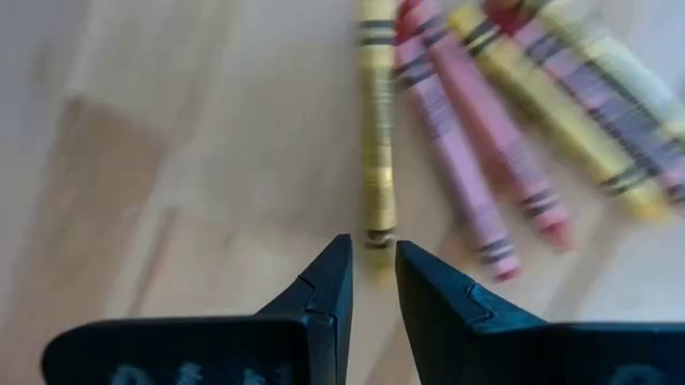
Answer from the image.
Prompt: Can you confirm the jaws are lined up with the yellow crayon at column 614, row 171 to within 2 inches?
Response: No

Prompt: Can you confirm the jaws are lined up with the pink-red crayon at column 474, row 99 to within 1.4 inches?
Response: No

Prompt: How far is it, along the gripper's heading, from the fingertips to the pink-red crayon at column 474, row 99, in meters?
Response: The pink-red crayon at column 474, row 99: 0.010 meters.

